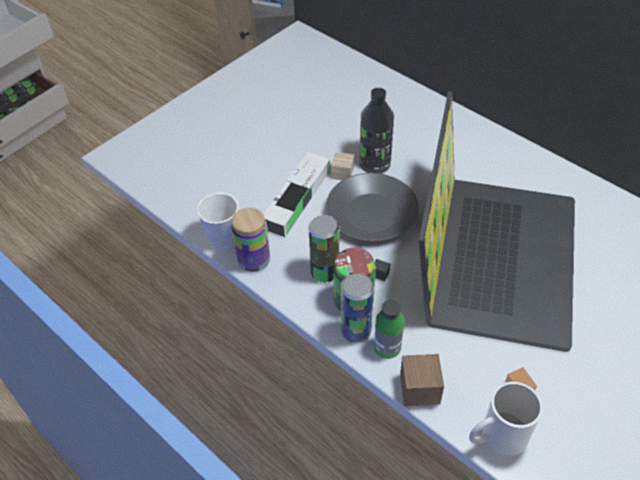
Q: Tell me if the cube at (342, 166) is nearer to the camera than 0.9 meters.
A: No.
Q: the depth at the block at (382, 269) in m? Roughly is fine. Digits only.
A: 1.3
Q: What's the range from the camera to the bottle at (389, 330) in m? Roughly is fine. Digits only.
A: 1.2
Q: How far does the jar at (251, 239) lie from the point of view of this shot in m? Roughly is fine. Digits only.
A: 1.3
Q: Which has the larger depth value, the surface at (393, 194) or the surface at (572, 315)?
A: surface at (393, 194)
